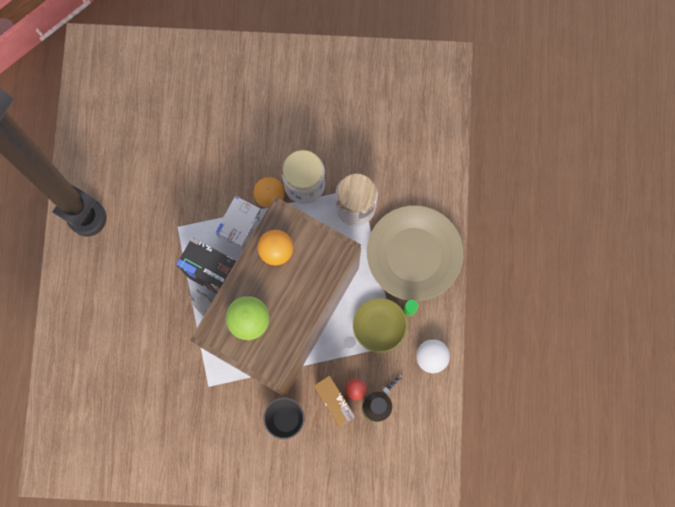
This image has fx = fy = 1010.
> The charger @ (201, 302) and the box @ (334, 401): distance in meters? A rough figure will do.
0.4 meters
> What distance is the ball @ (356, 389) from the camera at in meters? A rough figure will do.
2.0 meters
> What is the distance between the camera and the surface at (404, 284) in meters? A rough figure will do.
2.1 meters
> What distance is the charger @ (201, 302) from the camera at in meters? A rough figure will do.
2.1 meters
